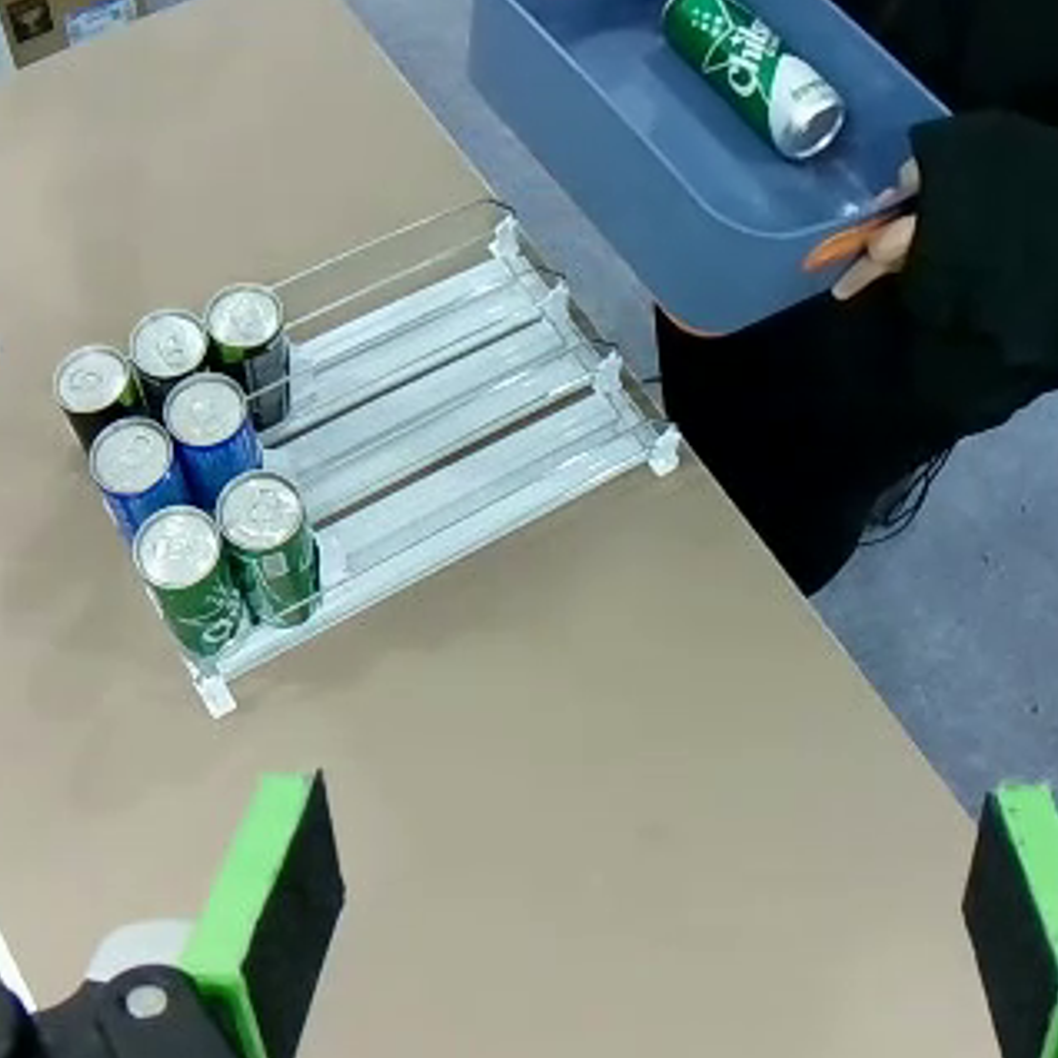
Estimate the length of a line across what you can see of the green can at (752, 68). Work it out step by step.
True span ≈ 5.3 cm
Edges: (724, 99), (781, 38)
Span in pixels = √((781 − 724)² + (99 − 38)²) = 83 px
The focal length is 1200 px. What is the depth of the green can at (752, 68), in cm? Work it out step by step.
Distance from the camera = focal length × true span ÷ span in pixels = 1200 × 5.3 ÷ 83 = 76.6 cm
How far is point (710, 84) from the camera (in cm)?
76.1
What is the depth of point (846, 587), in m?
1.863
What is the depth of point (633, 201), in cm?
64.2
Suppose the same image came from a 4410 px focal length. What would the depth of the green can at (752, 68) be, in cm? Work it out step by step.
Distance from the camera = focal length × true span ÷ span in pixels = 4410 × 5.3 ÷ 83 = 281.6 cm
